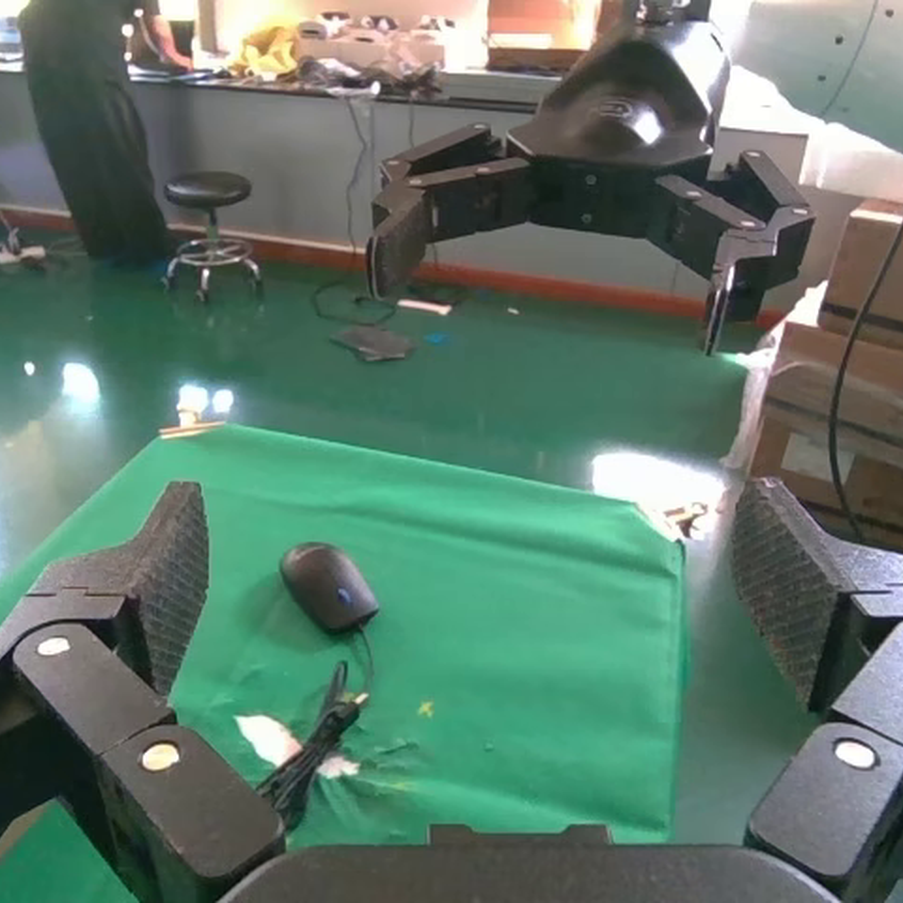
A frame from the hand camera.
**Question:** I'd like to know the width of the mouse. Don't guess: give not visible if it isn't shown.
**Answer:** About 5.9 centimetres, judging by the image.

